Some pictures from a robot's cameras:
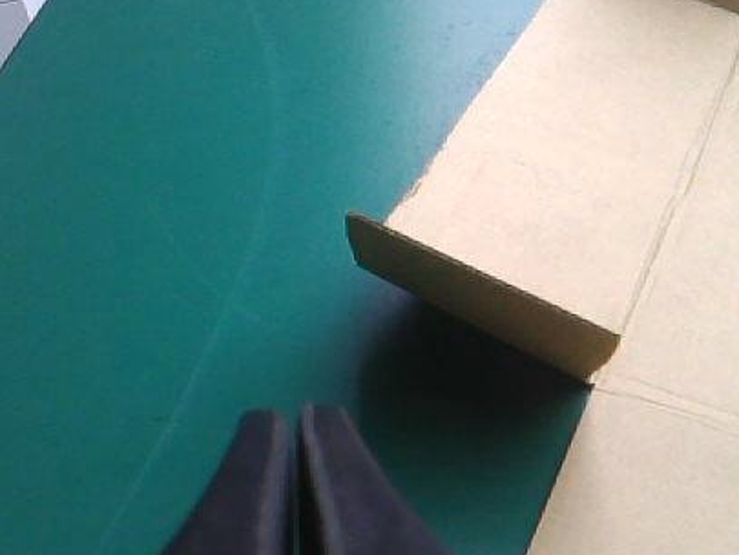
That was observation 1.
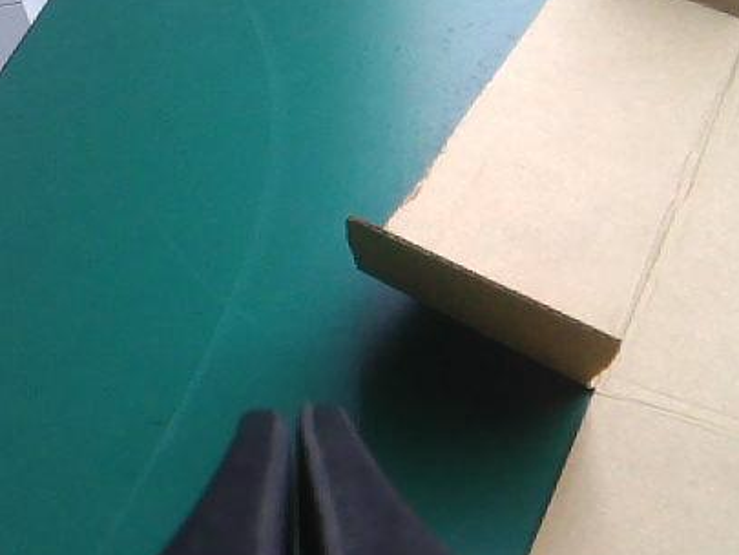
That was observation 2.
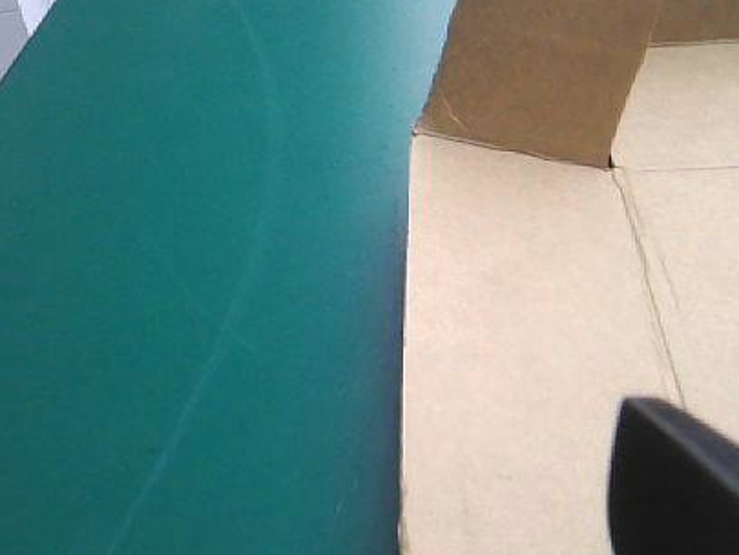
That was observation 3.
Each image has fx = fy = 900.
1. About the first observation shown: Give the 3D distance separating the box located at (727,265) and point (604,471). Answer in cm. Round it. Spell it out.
eleven centimetres
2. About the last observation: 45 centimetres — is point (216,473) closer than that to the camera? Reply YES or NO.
YES
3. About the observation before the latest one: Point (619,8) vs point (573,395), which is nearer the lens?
point (573,395)
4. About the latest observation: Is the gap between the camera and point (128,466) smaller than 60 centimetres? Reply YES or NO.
YES
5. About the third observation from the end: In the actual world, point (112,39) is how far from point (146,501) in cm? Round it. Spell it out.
thirty-seven centimetres
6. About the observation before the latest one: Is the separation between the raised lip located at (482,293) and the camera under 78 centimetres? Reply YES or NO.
YES
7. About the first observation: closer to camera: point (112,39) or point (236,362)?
point (236,362)
